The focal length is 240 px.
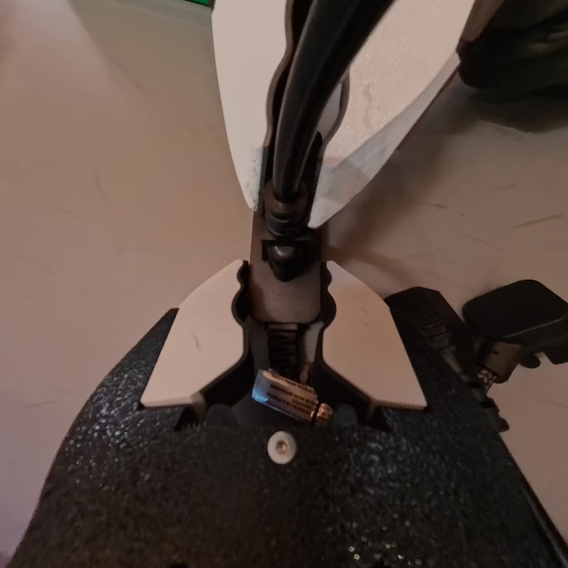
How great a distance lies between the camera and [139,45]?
0.653ft

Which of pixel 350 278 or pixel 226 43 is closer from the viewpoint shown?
pixel 226 43

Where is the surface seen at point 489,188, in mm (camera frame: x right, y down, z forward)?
(139, -65, 162)

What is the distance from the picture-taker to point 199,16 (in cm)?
20.6

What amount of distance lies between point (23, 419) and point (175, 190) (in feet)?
0.53

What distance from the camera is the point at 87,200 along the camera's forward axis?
165 mm

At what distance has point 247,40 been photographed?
0.220ft

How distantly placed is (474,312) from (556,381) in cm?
6.2

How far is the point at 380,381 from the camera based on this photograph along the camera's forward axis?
66 millimetres

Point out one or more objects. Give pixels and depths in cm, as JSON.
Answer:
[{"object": "narrow grey power strip", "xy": [284, 298], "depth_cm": 12.6}]

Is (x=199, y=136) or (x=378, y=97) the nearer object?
(x=378, y=97)

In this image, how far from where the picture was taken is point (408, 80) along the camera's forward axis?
62mm

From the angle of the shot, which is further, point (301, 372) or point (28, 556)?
point (301, 372)

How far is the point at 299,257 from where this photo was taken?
11.2 centimetres

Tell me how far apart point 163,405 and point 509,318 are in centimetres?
15.0

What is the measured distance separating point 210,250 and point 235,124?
0.09 meters

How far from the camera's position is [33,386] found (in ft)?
0.45

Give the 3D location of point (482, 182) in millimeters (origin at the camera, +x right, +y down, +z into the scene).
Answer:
(136, -70, 163)
